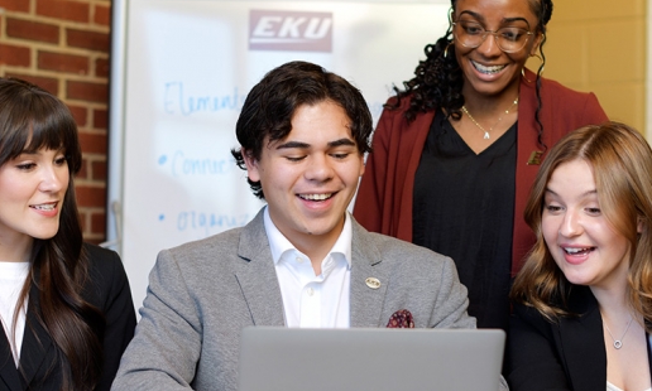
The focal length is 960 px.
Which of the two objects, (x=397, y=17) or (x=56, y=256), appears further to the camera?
(x=397, y=17)

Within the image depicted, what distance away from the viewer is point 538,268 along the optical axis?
2.05 meters

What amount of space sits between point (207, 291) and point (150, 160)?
126cm

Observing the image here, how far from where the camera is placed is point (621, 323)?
200 centimetres

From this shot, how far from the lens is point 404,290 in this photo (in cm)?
192

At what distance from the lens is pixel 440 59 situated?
2.45 meters

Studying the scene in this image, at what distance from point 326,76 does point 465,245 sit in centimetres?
62

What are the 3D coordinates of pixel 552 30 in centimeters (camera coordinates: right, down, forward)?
(88, -64, 371)

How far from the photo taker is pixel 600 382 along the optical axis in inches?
76.0

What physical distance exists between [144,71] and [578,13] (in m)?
1.68

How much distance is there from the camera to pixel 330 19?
306 cm

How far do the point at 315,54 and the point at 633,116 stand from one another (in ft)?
4.07

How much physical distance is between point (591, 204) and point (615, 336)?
28cm

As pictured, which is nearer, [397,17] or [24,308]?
[24,308]

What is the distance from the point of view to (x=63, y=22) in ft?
10.4

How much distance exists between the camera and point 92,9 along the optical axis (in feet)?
10.6

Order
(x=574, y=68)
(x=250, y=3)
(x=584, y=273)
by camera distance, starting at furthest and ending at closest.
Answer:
(x=574, y=68)
(x=250, y=3)
(x=584, y=273)

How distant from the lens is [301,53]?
306 centimetres

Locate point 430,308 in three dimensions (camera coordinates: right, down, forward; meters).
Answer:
(0.21, 0.22, 1.90)

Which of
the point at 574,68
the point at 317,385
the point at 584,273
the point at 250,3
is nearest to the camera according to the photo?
the point at 317,385

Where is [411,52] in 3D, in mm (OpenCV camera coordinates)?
(275, -463, 3084)

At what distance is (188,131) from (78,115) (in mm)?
428

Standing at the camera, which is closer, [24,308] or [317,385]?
[317,385]
